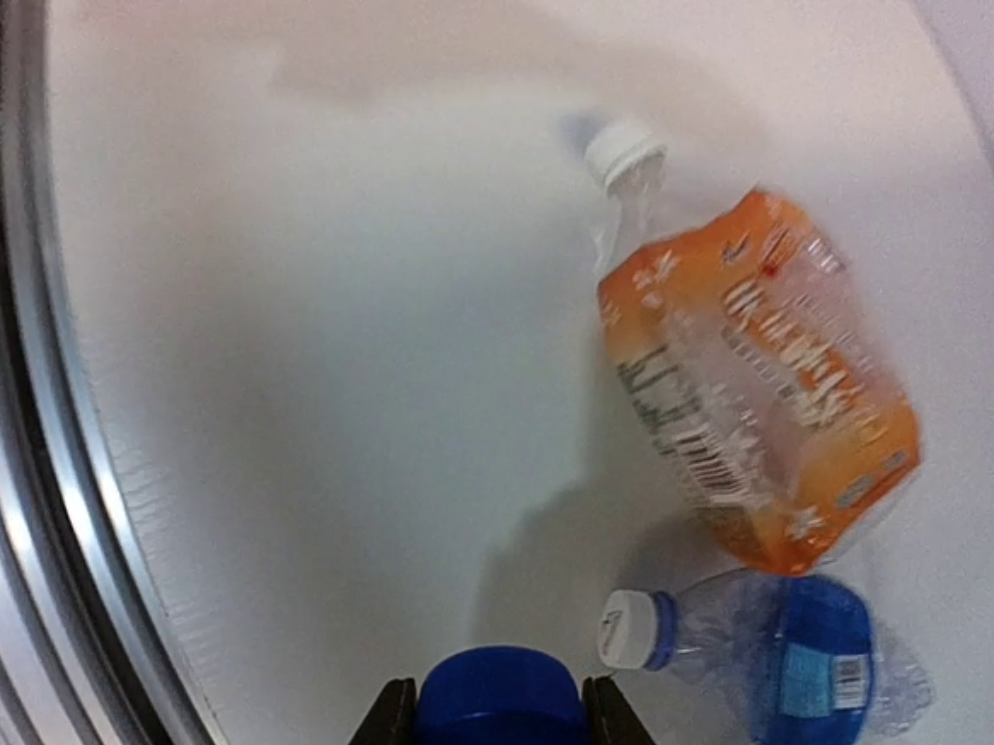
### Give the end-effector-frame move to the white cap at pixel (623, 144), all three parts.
Right: 2.1 inches, up: 3.7 inches, forward: 7.1 inches

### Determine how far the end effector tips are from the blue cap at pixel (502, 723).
Roughly 0.6 inches

